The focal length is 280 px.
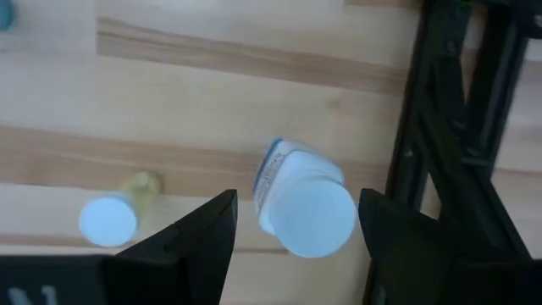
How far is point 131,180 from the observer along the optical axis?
20.3 cm

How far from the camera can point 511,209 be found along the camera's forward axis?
0.257 meters

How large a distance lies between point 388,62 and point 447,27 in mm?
42

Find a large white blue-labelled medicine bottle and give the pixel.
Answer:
[304, 203]

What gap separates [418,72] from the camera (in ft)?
0.661

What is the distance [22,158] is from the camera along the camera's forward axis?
0.193 meters

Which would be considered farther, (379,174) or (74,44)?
(379,174)

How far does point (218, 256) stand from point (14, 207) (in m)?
0.210

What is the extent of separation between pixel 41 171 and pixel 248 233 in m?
0.159

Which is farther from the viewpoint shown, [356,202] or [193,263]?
[356,202]

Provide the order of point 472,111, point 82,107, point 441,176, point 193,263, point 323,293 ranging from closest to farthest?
point 193,263 < point 441,176 < point 82,107 < point 472,111 < point 323,293

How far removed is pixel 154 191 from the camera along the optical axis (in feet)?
0.649

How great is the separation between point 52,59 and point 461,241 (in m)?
0.241

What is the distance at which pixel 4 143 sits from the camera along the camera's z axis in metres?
0.190

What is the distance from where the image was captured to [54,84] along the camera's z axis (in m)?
0.186

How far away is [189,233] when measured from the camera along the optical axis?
0.229 ft

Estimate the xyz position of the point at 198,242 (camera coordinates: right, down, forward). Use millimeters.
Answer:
(-18, 21, 66)

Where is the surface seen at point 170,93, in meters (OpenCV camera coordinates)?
(-0.073, -0.043, 0.196)
